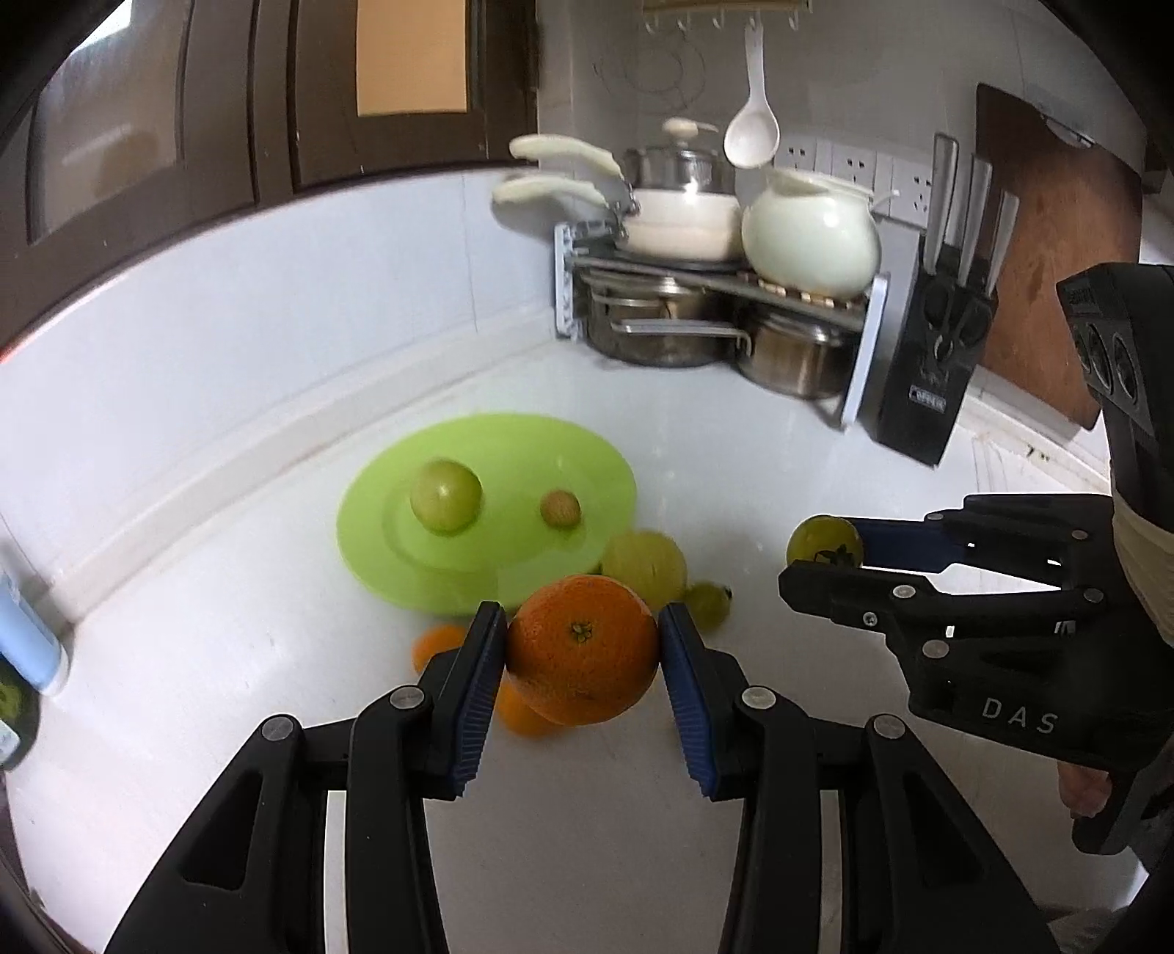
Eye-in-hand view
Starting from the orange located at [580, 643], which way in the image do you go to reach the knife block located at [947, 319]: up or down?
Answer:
Up.
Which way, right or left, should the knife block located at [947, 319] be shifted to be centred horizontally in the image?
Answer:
Left.
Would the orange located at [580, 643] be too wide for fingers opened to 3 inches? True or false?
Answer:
False.
